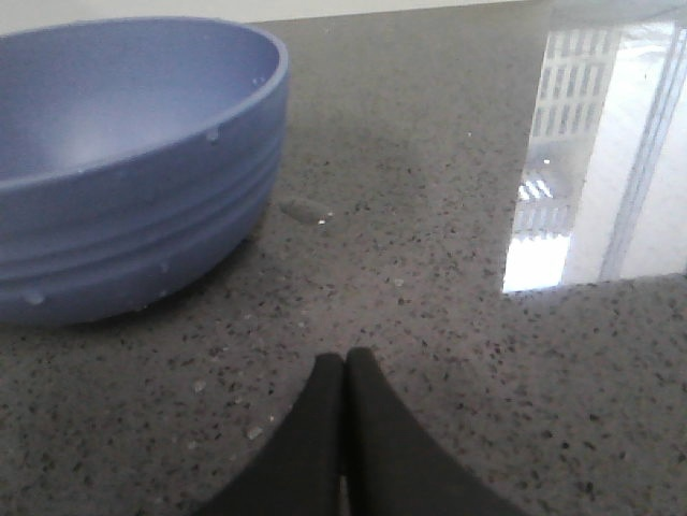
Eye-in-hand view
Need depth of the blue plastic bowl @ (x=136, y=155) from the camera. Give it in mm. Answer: 121 millimetres
